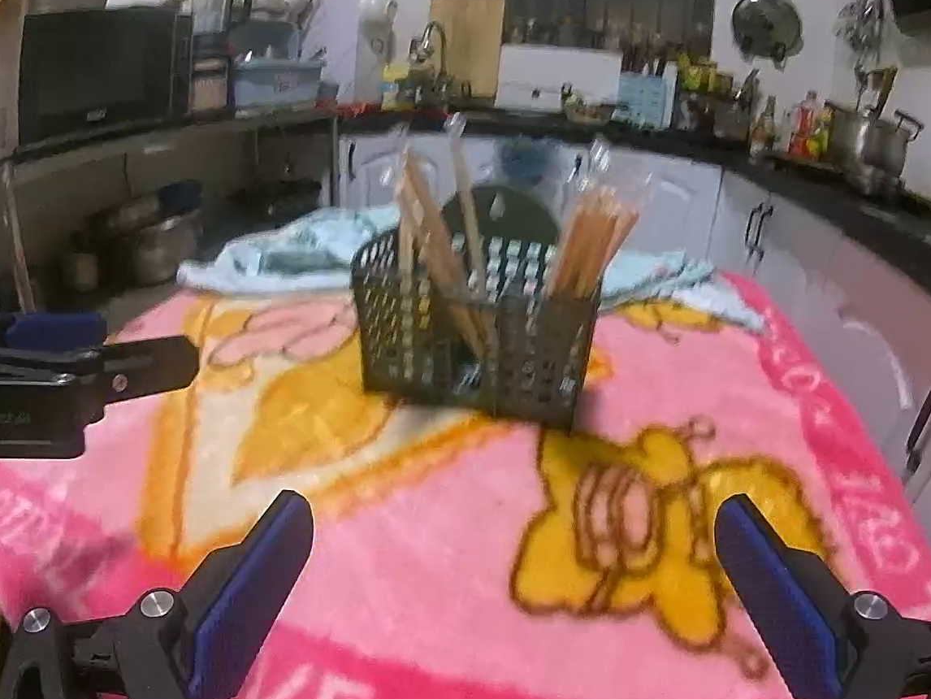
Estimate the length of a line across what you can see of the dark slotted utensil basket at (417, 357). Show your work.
Actual size ≈ 17.3 cm
Edges: (355, 300), (591, 343)
Size in the image = √((591 - 355)² + (343 - 300)²) = 240 px
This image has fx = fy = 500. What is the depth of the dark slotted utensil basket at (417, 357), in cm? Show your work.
Depth = focal length × actual size / size in the image = 500 × 17.3 / 240 = 36.0 cm
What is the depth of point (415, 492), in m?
0.298
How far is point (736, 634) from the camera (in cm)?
21.5
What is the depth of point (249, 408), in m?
0.357
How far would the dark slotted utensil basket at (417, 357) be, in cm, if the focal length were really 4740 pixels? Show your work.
Depth = focal length × actual size / size in the image = 4740 × 17.3 / 240 = 341.7 cm
